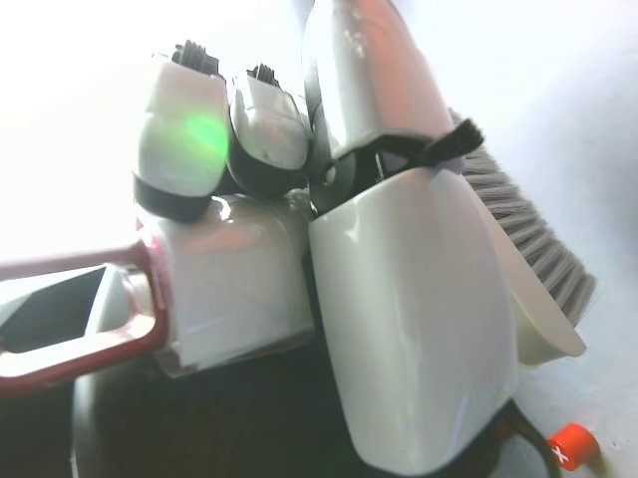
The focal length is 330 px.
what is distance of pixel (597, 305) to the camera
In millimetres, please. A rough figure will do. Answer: Depth: 248 millimeters.
